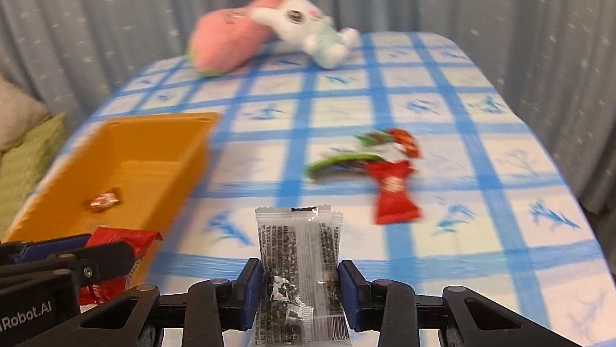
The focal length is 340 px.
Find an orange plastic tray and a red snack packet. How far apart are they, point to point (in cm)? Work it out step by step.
Orange plastic tray: at (153, 159), depth: about 45.9 cm
Red snack packet: at (393, 208), depth: about 31.9 cm
Offset in the image plane: about 31.5 cm
Depth offset = 45.9 - 31.9 = 14.0 cm
Straight-line distance = sqrt(offset in the image plane^2 + depth offset^2) = sqrt(31.5^2 + 14.0^2) = 34.5 cm
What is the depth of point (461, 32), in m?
0.772
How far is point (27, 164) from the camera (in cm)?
76.0
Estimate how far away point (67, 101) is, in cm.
102.6
